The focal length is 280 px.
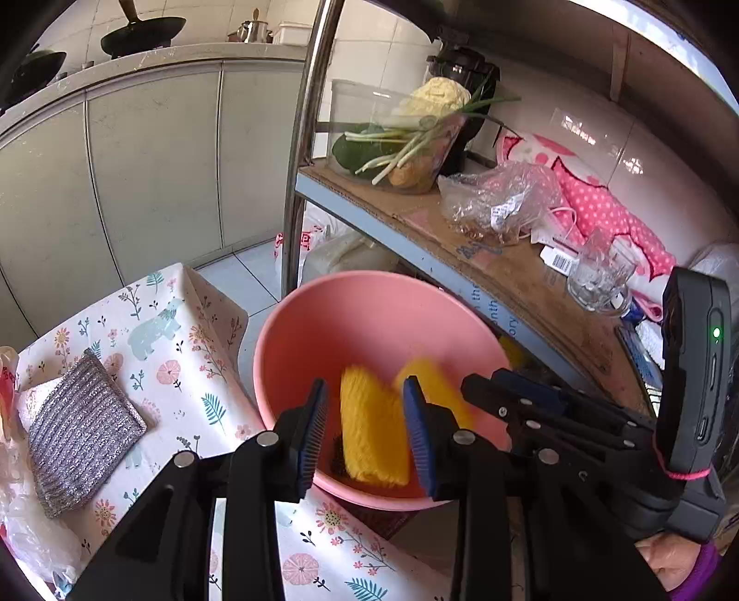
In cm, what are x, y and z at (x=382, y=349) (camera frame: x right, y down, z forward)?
(1.9, 4.4, 35.4)

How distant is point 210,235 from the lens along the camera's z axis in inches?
33.65

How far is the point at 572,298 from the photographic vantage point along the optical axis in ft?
0.999

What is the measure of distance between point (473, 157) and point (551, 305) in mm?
448

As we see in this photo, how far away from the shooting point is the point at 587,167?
0.375m

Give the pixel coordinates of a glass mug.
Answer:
(601, 278)

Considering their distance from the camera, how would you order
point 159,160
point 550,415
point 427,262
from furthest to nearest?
point 159,160 → point 427,262 → point 550,415

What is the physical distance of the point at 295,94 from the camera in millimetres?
707

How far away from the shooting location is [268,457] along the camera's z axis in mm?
71

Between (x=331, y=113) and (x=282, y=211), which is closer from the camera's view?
(x=331, y=113)

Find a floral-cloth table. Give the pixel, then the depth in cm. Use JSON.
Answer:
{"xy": [185, 352], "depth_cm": 18.9}

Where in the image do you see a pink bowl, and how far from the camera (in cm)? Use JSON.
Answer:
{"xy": [370, 319], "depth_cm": 32.2}

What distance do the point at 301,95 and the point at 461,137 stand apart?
0.288m

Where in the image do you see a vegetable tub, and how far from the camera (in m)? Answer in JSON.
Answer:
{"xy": [397, 134], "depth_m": 0.338}

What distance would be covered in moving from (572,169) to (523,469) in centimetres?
55.6

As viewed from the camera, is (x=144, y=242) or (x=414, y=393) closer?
(x=414, y=393)

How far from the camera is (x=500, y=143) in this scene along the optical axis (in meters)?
0.462

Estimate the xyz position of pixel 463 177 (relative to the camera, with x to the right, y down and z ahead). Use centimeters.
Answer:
(14.8, -21.0, 38.6)

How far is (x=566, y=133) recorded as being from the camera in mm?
399

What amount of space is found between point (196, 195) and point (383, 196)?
2.222 feet

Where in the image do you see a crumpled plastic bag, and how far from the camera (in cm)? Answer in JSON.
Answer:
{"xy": [499, 199], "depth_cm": 28.7}

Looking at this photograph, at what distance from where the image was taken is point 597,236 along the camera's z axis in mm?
257
